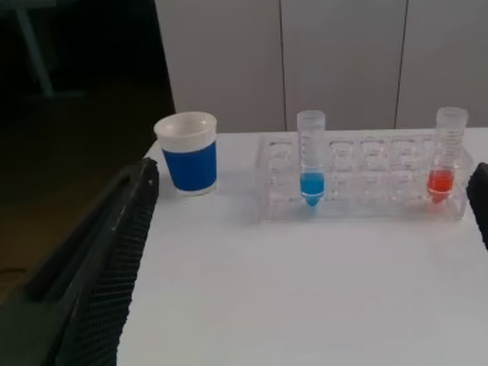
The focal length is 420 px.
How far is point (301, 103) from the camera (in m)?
1.489
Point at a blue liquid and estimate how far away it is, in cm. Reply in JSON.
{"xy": [311, 182], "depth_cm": 47.6}
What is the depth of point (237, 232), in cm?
48.1
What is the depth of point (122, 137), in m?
2.502
